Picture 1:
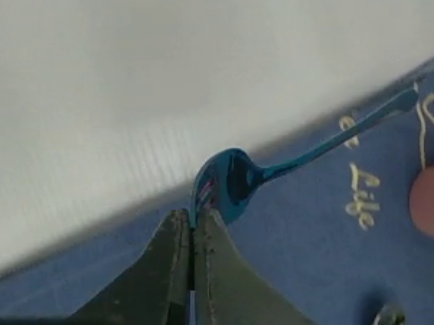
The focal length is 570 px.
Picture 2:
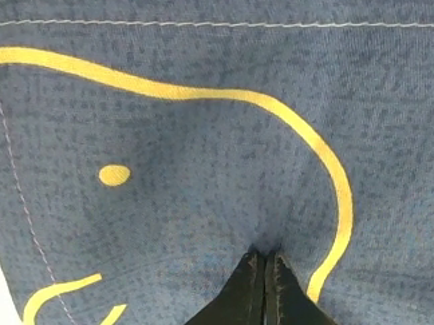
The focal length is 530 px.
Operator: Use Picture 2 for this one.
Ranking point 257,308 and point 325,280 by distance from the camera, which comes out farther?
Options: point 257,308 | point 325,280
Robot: point 325,280
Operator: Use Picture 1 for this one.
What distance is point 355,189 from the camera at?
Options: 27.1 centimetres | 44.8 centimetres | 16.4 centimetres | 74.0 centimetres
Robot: 44.8 centimetres
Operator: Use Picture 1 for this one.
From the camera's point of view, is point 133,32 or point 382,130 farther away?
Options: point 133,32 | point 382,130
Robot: point 382,130
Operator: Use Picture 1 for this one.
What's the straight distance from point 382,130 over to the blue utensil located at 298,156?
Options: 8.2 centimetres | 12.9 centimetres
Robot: 8.2 centimetres
